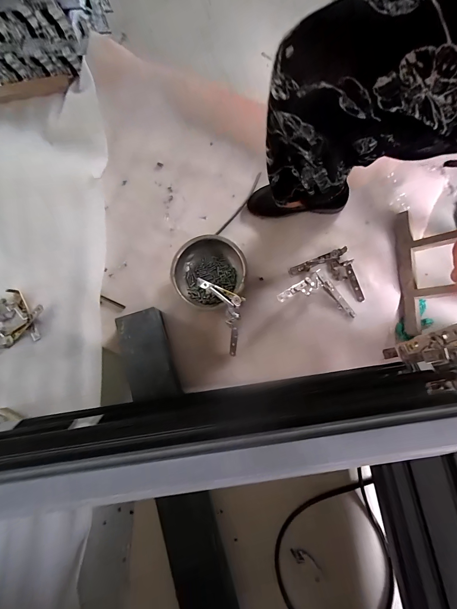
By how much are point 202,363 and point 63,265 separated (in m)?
0.482

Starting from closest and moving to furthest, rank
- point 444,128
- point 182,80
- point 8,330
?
1. point 444,128
2. point 8,330
3. point 182,80

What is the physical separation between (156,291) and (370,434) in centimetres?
59.2

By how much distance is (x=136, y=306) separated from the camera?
73.5cm

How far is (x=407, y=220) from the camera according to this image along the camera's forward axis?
763mm

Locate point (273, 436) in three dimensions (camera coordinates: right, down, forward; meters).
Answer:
(0.043, 0.125, 0.269)

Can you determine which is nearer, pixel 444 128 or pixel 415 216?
pixel 444 128

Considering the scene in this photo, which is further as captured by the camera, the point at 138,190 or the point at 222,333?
the point at 138,190

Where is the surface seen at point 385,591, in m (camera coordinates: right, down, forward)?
(0.325, 0.593, 0.579)

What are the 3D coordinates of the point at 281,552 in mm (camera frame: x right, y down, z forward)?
(115, 534, 603)

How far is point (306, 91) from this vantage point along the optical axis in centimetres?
31.9

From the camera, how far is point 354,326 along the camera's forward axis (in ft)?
2.310

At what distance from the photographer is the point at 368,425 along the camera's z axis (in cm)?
26.6

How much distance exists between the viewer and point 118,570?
2.009 feet

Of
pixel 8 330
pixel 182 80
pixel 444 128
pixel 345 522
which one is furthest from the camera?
pixel 182 80

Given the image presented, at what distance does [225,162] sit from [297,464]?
0.824 m

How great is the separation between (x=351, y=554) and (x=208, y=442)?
588mm

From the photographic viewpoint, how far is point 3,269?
2.553 feet

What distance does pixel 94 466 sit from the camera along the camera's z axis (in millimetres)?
266

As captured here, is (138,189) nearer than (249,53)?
Yes

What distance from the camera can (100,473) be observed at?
26.2cm

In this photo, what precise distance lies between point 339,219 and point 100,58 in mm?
868

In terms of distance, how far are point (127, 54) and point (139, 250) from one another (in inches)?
25.43
